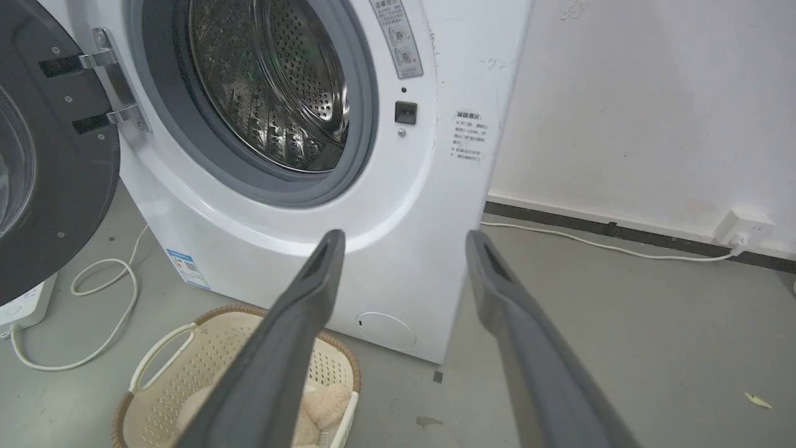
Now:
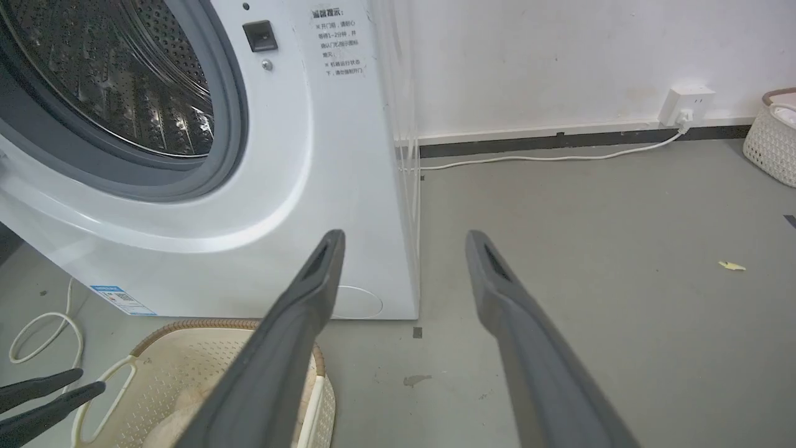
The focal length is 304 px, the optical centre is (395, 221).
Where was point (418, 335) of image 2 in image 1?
[438, 379]
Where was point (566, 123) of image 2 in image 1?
[620, 215]
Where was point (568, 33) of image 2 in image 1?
[642, 138]
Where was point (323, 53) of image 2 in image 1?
[453, 140]
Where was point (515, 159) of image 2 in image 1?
[562, 235]
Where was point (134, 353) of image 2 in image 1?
[197, 322]
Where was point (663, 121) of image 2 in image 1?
[718, 238]
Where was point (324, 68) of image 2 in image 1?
[450, 151]
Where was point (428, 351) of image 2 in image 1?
[445, 398]
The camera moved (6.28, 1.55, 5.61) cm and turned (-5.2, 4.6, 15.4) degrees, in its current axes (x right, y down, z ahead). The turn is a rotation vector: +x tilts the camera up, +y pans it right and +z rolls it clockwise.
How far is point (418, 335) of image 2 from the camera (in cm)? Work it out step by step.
Same point in image 1: (438, 379)
Lens distortion: small
With the camera's turn undone = (438, 379) rotated by (5.2, -4.6, -15.4) degrees = (447, 331)
Disparity in x = 447 - 418 = 29 px
Pixels from centre = 447 - 395 = 52 px
Depth = (focal length * move right - pixels from centre * move ahead) / disparity = (304 * 6.28 - 52 * 5.61) / 29 = (1909.12 - 291.72) / 29 = 1617.4 / 29 = 55.8 cm
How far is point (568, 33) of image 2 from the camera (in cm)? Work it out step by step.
Same point in image 1: (642, 138)
Lens distortion: small
With the camera's turn undone = (642, 138) rotated by (5.2, -4.6, -15.4) degrees = (579, 54)
Disparity in y = 54 - 33 = 21 px
Pixels from centre = 54 - 221 = -167 px
Depth = (focal length * move down - pixels from centre * move ahead) / disparity = (304 * 1.55 - (-167) * 5.61) / 21 = (471.2 - (-936.87)) / 21 = 1408.07 / 21 = 67.1 cm
